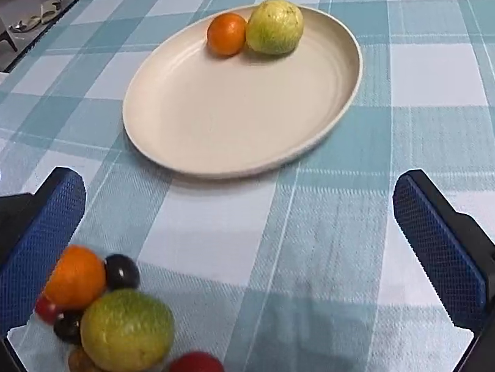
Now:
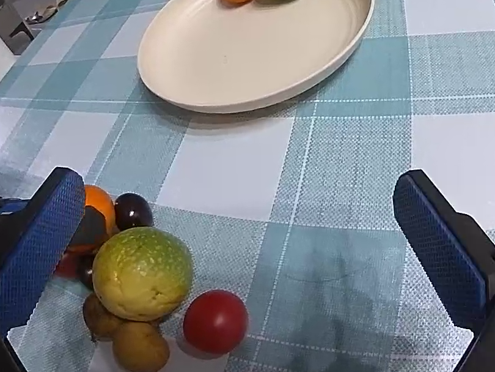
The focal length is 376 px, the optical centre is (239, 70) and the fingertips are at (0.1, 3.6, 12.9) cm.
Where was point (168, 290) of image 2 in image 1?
[153, 350]
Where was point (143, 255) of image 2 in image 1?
[130, 319]
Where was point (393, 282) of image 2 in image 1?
[361, 349]
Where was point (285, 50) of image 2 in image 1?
[270, 113]
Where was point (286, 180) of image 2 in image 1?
[265, 249]
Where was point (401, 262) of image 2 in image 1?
[369, 331]
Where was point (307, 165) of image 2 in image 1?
[285, 235]
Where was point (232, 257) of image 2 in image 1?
[212, 320]
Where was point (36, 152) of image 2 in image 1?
[20, 187]
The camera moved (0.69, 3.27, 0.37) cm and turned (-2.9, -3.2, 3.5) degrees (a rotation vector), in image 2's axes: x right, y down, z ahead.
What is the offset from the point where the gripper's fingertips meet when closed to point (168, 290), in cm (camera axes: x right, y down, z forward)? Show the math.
Match in image 1: (153, 350)
Lens distortion: too large to triangulate
Estimated depth ~ 15.4 cm
Right of the camera ~ -3.4 cm
Down from the camera ~ 10.4 cm
Offset = (right, down, depth) - fingertips = (-3.4, 10.4, 15.4) - (0.1, 3.6, 12.9) = (-3.5, 6.8, 2.5) cm
Between the fingers? no
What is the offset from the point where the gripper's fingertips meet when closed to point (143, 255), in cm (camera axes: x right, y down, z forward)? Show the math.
Match in image 1: (130, 319)
Lens distortion: too large to triangulate
Estimated depth ~ 15.7 cm
Right of the camera ~ -4.5 cm
Down from the camera ~ 8.7 cm
Offset = (right, down, depth) - fingertips = (-4.5, 8.7, 15.7) - (0.1, 3.6, 12.9) = (-4.6, 5.1, 2.8) cm
Between the fingers? no
